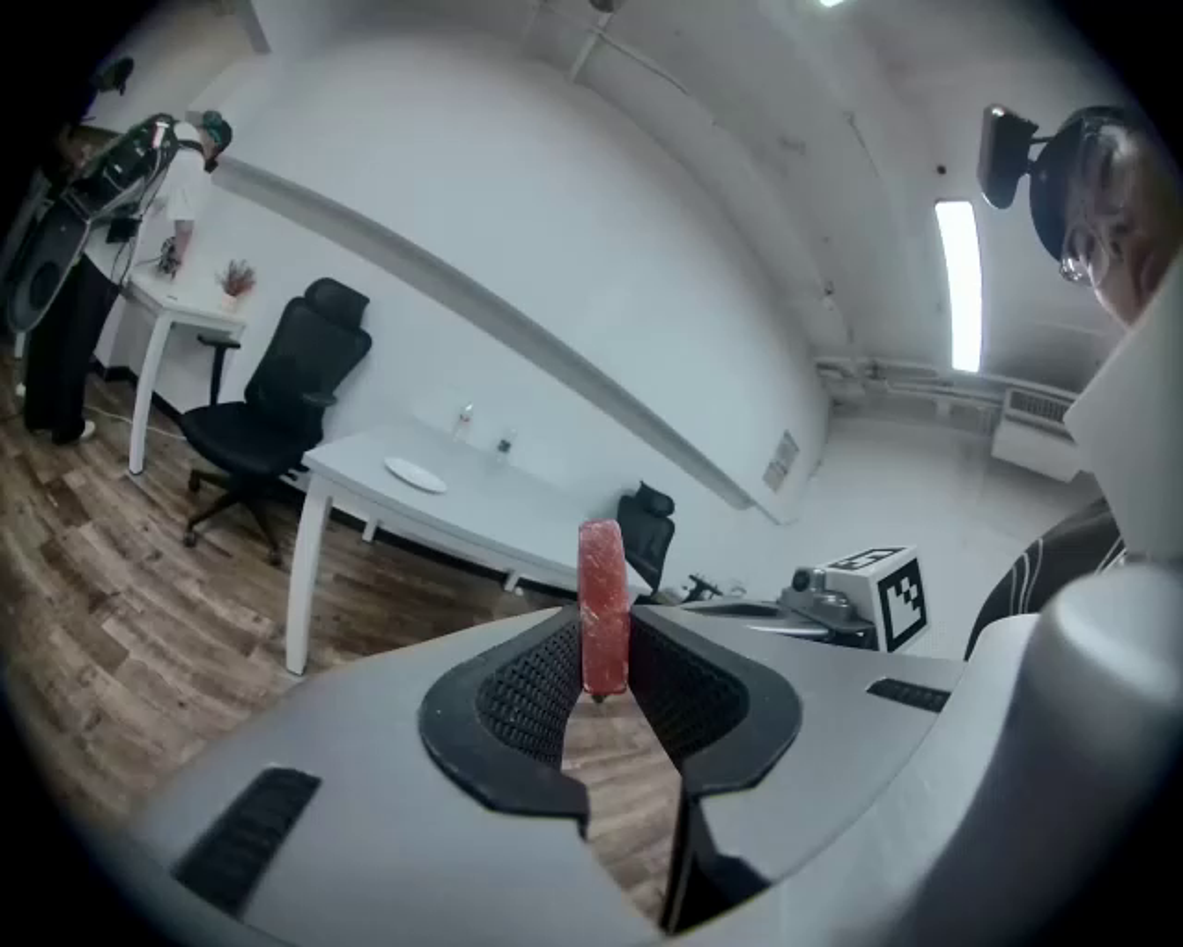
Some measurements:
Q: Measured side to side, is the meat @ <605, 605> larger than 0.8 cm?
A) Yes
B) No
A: A
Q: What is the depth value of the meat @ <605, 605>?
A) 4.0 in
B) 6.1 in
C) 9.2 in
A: A
